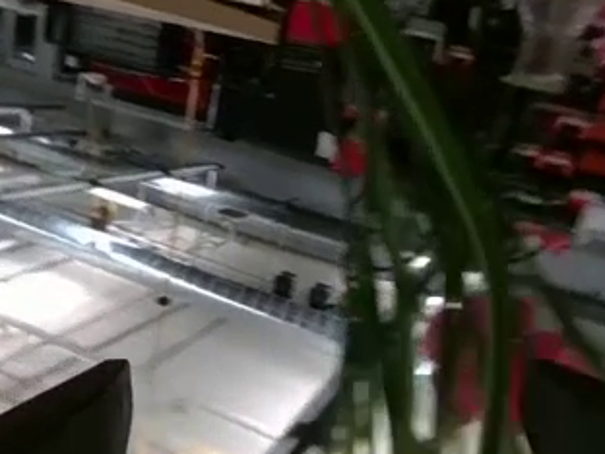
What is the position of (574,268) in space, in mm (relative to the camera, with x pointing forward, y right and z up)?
(5156, 2167, -341)

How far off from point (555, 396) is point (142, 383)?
3.719 m

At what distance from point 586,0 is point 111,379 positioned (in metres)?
0.538

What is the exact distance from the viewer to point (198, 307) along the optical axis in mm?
4399

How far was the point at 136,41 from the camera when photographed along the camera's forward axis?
2626 mm

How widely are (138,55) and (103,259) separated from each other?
90.42 inches

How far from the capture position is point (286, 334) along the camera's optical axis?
435.2 cm

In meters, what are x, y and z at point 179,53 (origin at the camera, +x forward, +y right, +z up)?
(2.687, -0.522, 0.727)

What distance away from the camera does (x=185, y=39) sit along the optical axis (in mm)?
2683

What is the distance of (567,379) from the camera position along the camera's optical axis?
95mm

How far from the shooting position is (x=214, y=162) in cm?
543.2

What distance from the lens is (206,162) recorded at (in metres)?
5.440

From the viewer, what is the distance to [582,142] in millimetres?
2445

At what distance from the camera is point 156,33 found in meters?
2.601

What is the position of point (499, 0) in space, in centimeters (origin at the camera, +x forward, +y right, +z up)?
(74.7, 22.1, 25.4)
